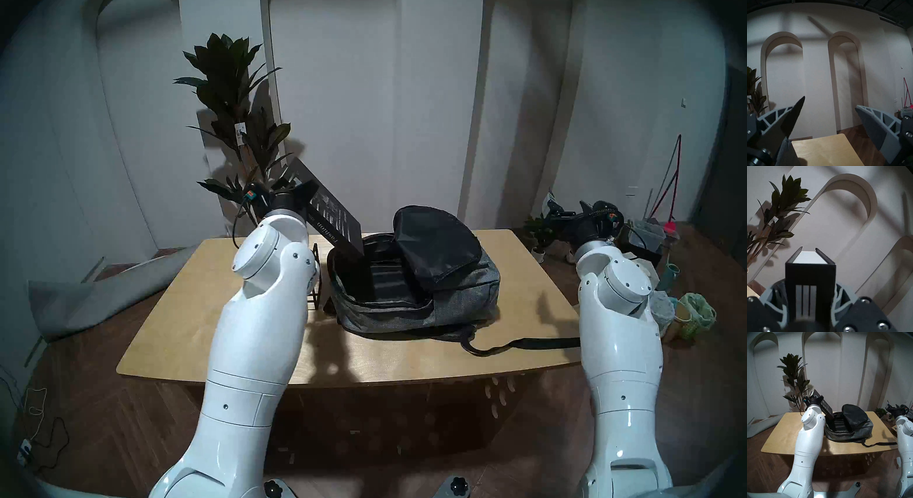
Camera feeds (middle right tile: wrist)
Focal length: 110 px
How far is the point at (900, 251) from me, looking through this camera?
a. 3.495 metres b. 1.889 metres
b
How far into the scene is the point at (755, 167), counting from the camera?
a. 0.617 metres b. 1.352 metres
b
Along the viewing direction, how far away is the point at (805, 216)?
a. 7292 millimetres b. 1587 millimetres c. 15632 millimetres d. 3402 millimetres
b
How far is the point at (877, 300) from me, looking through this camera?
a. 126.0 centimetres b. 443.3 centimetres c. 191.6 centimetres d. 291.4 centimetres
c
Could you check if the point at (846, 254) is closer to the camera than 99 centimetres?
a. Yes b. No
b
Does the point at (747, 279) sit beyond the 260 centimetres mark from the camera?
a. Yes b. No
b
